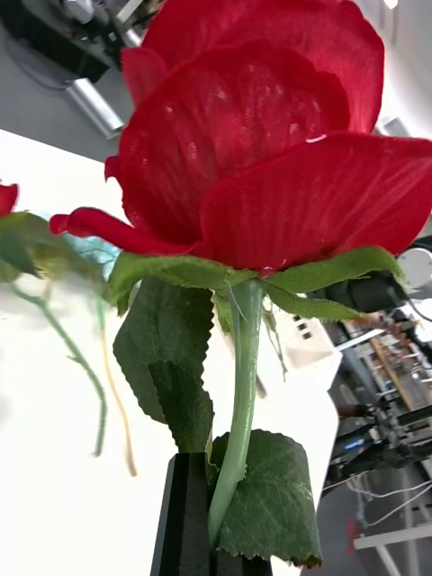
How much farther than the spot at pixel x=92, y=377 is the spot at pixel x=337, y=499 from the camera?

approximately 2104mm

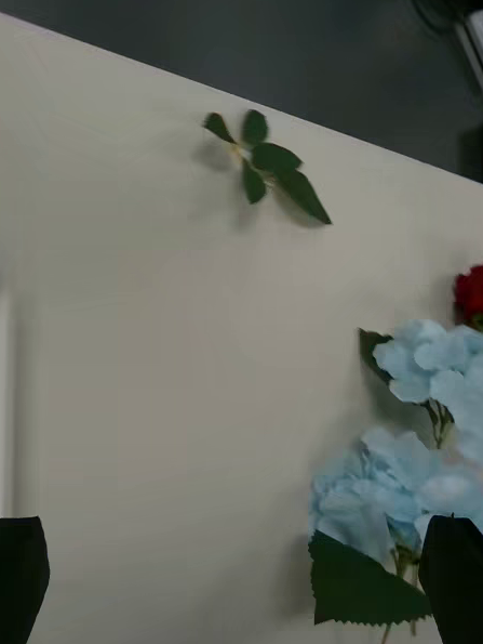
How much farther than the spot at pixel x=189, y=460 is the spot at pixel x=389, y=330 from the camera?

approximately 130mm

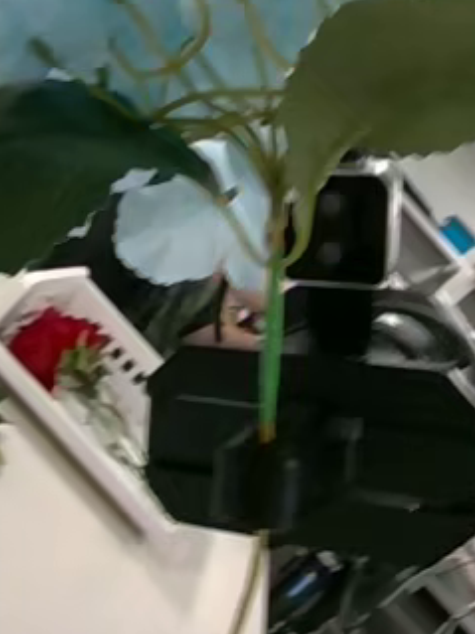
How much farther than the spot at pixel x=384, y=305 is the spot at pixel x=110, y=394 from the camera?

approximately 849mm

